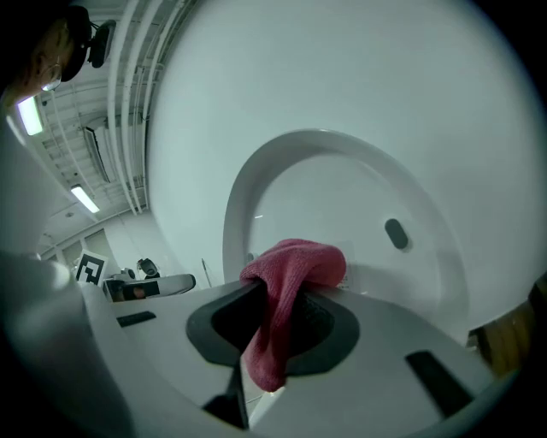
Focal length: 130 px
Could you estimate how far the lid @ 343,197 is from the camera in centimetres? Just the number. 15.9
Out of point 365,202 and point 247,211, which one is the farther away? point 247,211
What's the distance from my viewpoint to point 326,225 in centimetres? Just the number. 17.8
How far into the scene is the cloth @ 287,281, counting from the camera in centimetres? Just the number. 8.6
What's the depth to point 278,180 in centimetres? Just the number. 21.7
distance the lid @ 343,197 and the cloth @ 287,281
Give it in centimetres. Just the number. 13.2
